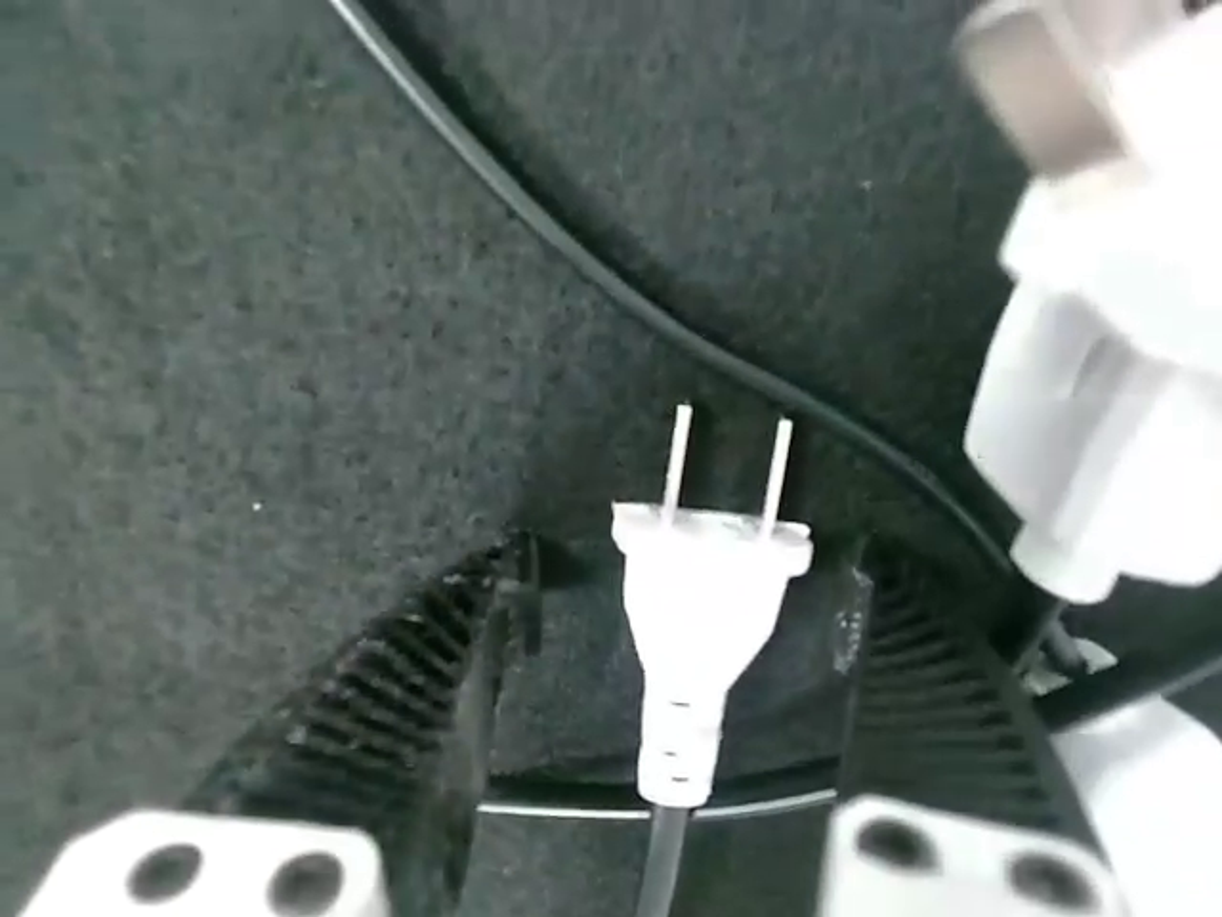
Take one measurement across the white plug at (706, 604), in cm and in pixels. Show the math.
True span: about 2.0 cm
Opposite edges: (626, 612), (784, 597)
Span in the image = sqrt((784 - 626)^2 + (612 - 597)^2) = 159 px
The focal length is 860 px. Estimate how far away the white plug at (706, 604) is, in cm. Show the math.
Distance from the camera = focal length * true span / span in the image = 860 * 2.0 / 159 = 10.8 cm
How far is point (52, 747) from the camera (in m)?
0.132
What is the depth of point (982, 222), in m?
0.102
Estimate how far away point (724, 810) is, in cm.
12.8
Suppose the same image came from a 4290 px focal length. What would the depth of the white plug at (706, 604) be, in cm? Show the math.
Distance from the camera = focal length * true span / span in the image = 4290 * 2.0 / 159 = 54.0 cm
